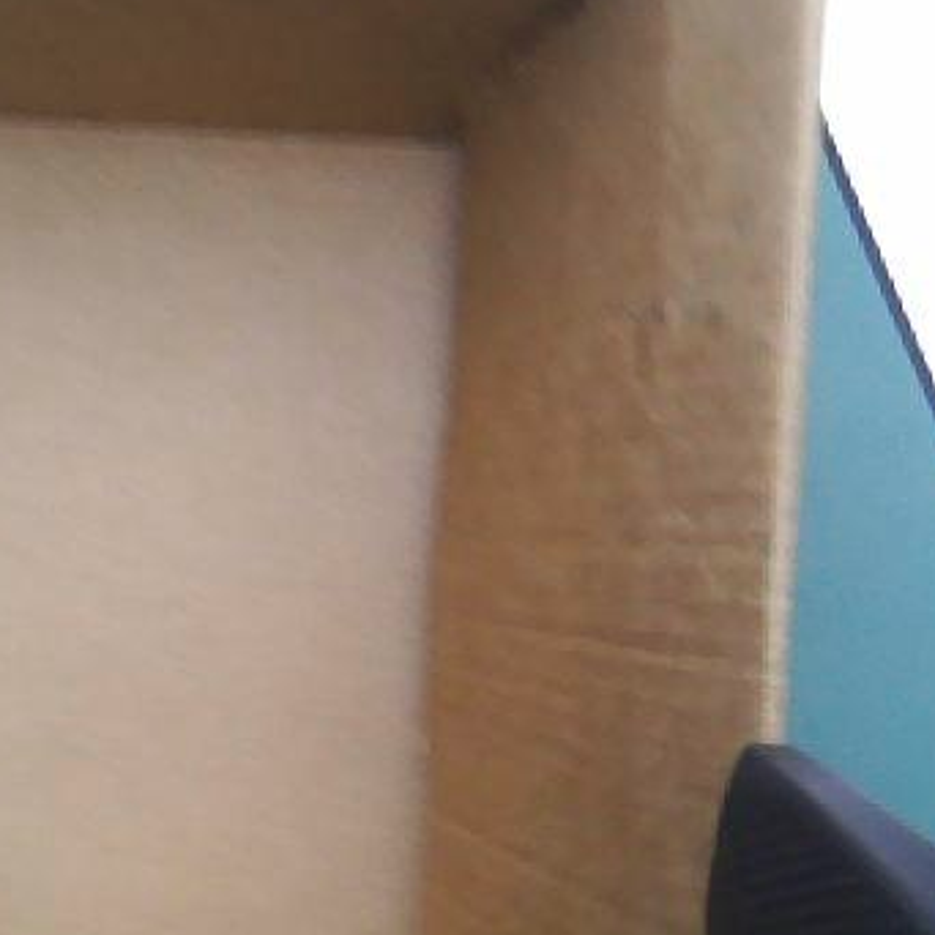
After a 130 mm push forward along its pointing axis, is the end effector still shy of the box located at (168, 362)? yes
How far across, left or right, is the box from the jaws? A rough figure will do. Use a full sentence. Measured sideways from the fingers, the position of the box is 23 mm left.
